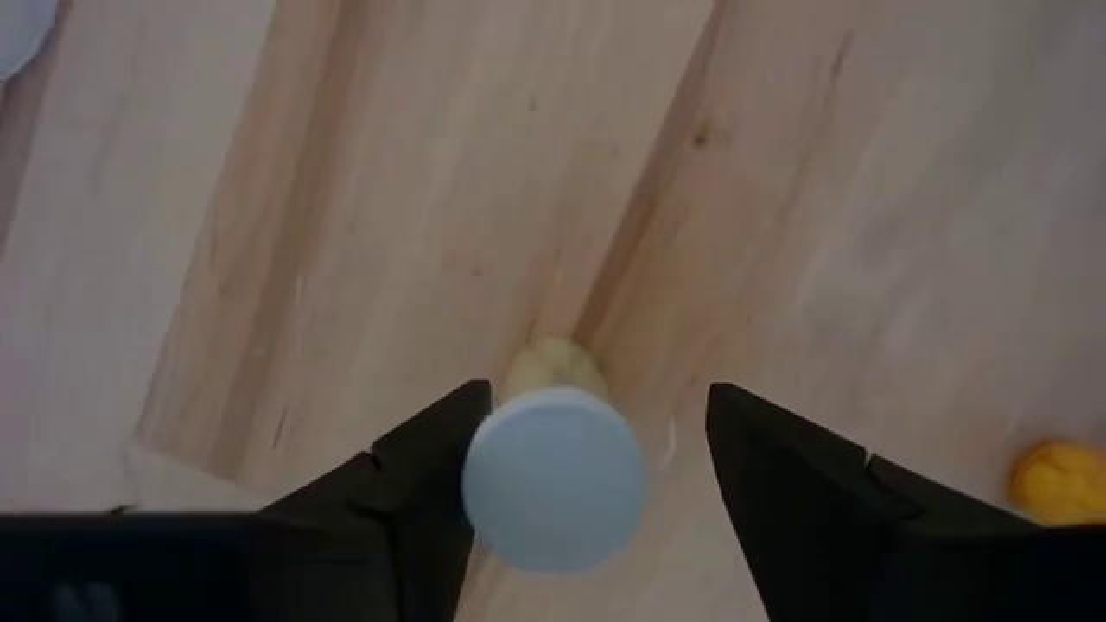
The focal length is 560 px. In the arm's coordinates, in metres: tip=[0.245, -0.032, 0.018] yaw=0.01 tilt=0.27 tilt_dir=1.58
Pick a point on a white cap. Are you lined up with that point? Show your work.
White cap: pixel (555, 469)
Going straight down, the gripper lands at: (608, 413)
Gap right in the image ≈ -0.010 m
Gap up in the image ≈ -0.002 m
Image right, in the arm's axes = (cos(yaw), sin(yaw)) = (cos(0.01), sin(0.01)) = (1.000, 0.010)
Image up, in the arm's axes = (-sin(yaw), cos(yaw)) = (-0.010, 1.000)
Move = gap right × image right + gap up × image up = -0.010 × (1.000, 0.010) + (-0.002) × (-0.010, 1.000) = (-0.010, -0.002) m
Target = tip + move = (0.245, -0.032) + (-0.010, -0.002) = (0.235, -0.034) m
Distance to move = √((-0.010)² + (-0.002)²) = 0.010 m
Lined up (within 0.02 m)? 0.010 < 0.02, so yes
